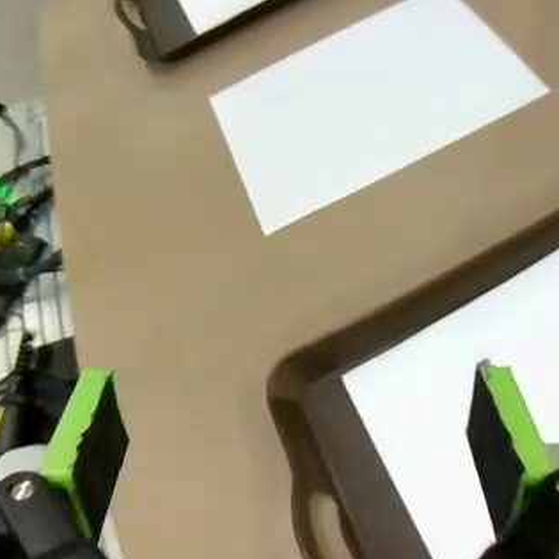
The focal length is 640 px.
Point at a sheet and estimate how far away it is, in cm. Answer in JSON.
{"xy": [401, 84], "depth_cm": 61.7}
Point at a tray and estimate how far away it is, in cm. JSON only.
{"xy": [334, 462], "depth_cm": 42.4}
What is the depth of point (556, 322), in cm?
43.0
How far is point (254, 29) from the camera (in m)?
0.747
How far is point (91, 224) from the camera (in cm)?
64.8
